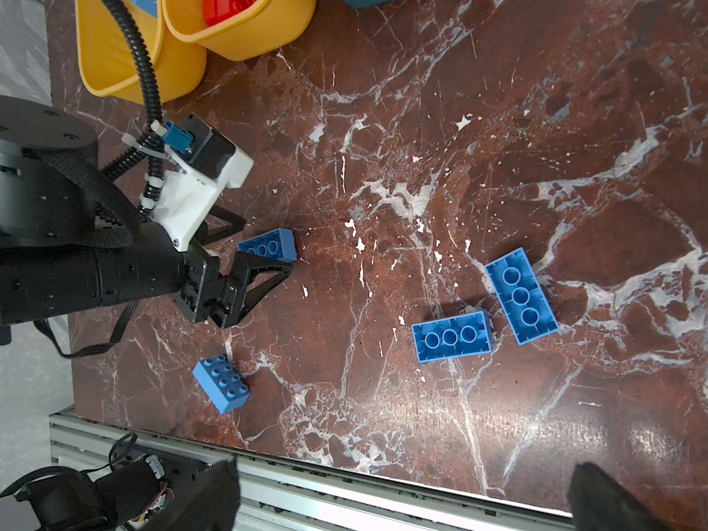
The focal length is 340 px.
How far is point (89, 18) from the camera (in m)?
0.423
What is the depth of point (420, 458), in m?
0.323
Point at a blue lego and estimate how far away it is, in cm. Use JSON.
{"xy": [213, 372], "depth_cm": 39.6}
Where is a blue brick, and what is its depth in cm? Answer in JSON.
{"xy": [520, 293], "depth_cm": 26.6}
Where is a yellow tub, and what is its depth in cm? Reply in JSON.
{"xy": [270, 23], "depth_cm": 32.4}
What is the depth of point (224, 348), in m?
0.427
